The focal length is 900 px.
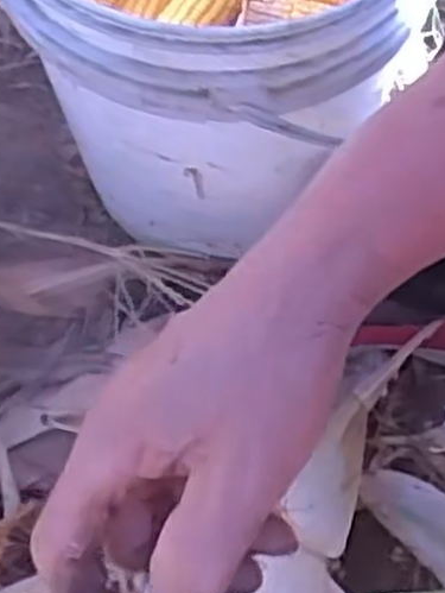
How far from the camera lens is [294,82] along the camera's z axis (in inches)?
19.76

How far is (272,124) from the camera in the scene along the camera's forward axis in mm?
527

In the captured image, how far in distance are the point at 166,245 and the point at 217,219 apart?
0.089 m

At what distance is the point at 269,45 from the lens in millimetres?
468

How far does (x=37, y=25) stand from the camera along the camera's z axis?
0.510 meters

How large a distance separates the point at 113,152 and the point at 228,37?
8.02 inches

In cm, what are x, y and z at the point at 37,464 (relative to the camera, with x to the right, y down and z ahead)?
(-14.8, 13.2, 77.1)

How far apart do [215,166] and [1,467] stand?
301 mm

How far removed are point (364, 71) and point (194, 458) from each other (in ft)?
1.065

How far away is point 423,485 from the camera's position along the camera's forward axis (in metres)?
0.693

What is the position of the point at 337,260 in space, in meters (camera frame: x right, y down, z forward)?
(0.035, -0.011, 0.269)

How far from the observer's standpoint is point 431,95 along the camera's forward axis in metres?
0.279

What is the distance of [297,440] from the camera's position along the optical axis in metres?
0.271

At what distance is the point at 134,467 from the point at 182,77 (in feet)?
0.913

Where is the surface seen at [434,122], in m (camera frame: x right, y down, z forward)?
(0.066, -0.054, 0.273)

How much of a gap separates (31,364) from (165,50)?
1.331 feet

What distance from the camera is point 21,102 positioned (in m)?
0.910

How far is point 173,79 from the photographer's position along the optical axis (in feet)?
1.635
